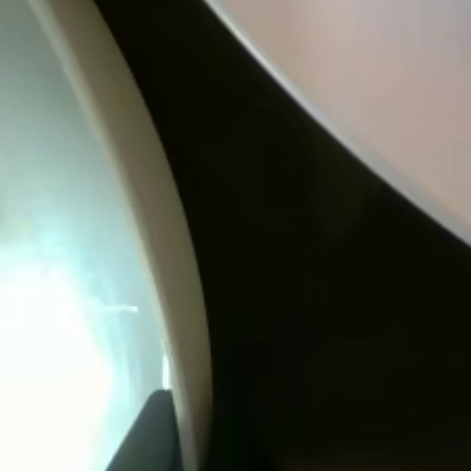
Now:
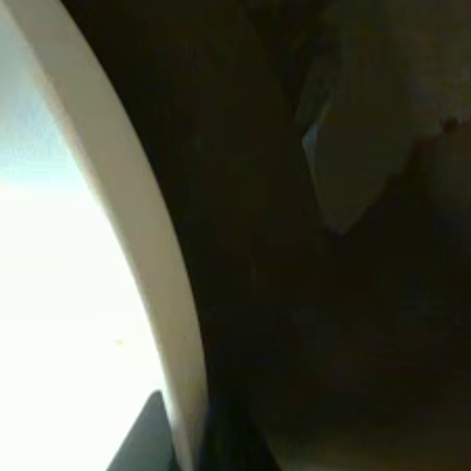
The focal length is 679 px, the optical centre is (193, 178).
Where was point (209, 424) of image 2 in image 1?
on the gripper
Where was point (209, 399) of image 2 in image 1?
on the gripper
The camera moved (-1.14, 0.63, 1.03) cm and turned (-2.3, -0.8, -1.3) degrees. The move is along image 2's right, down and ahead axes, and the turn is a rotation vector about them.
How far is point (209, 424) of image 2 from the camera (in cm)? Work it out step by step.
Match in image 1: it moves with the camera, so can't triangulate
Estimated depth ≈ 8.2 cm
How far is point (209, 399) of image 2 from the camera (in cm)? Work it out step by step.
Match in image 1: it moves with the camera, so can't triangulate
Estimated depth ≈ 8.8 cm
